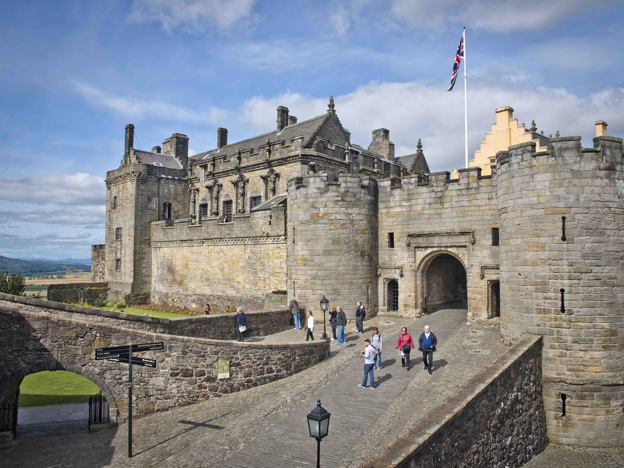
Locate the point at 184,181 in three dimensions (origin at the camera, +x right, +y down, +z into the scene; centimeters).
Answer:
(-1011, -416, 3653)

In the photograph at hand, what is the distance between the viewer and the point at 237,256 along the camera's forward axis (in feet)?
87.0

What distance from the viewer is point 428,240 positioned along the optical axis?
1934 cm

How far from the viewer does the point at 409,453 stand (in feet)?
23.7

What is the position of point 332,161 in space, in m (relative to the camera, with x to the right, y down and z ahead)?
(1.28, -4.55, 28.87)

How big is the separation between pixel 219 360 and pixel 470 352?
762 centimetres

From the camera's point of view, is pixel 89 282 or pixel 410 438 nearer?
pixel 410 438

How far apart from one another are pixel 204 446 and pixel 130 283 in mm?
25644

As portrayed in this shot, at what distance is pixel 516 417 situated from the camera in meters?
11.3

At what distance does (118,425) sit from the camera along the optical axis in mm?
12493

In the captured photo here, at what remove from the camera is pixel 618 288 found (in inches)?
508

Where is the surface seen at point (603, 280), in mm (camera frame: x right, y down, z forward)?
(8218, 1317, 12856)

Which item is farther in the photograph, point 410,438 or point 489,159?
point 489,159

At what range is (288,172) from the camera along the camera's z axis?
2849 cm

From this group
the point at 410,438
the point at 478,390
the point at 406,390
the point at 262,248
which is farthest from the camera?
the point at 262,248

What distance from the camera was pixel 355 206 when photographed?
19990mm

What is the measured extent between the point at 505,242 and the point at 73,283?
3234 centimetres

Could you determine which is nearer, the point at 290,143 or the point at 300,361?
the point at 300,361

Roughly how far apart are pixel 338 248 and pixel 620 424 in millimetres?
11258

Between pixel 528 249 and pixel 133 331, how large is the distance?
1161 centimetres

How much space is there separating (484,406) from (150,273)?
28.7 m

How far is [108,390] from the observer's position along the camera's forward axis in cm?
1249

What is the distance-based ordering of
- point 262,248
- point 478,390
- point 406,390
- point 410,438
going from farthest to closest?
point 262,248 > point 406,390 > point 478,390 > point 410,438
